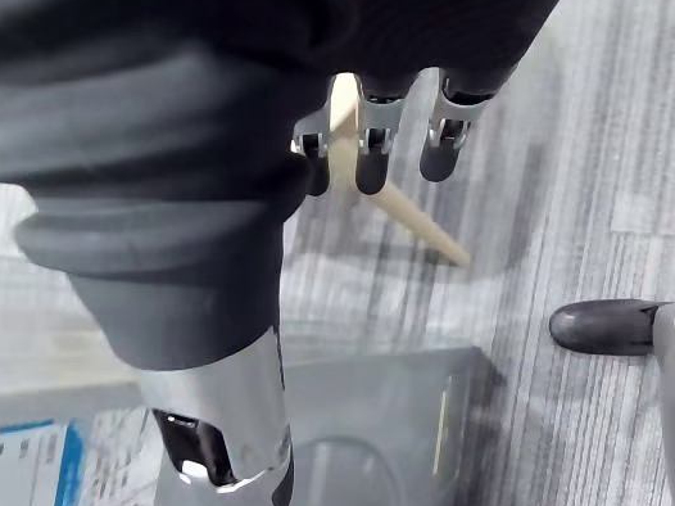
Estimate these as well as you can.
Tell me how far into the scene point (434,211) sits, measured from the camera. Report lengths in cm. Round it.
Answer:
65 centimeters
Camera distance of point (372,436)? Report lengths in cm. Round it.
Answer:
31 centimeters
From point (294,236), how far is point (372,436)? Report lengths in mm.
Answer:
503 millimeters
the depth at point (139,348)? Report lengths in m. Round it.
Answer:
0.06 meters
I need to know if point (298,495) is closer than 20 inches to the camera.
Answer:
yes
